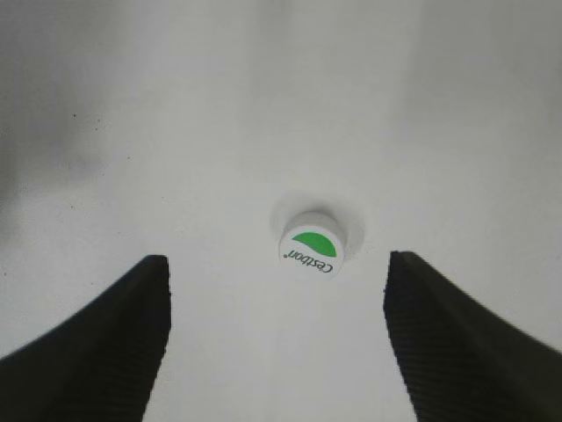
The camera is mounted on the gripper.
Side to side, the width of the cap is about 2.9 centimetres.
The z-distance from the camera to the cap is 18.8 centimetres.
